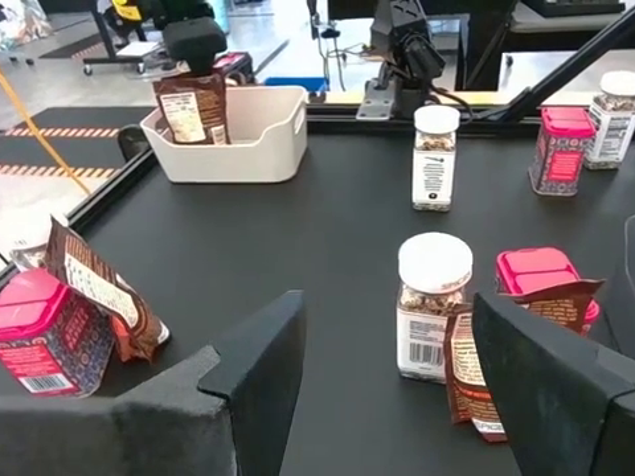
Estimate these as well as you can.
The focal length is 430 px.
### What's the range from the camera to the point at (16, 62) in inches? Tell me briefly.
Roughly 195.4 inches from the viewpoint.

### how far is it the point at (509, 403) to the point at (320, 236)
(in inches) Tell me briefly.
~15.1 inches

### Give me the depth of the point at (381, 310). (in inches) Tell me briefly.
Somewhere near 14.6 inches.

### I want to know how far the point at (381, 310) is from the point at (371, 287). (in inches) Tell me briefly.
About 1.1 inches apart.

